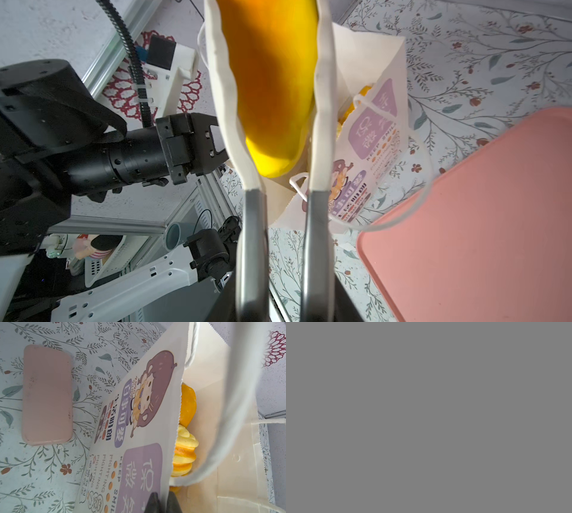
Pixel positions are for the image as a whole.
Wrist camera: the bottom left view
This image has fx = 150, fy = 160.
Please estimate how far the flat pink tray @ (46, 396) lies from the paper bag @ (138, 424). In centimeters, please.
roughly 21.4cm
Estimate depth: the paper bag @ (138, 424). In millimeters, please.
roughly 144mm
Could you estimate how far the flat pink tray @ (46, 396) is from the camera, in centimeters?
roughly 26.0cm
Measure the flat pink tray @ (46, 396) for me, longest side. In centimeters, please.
roughly 16.3cm
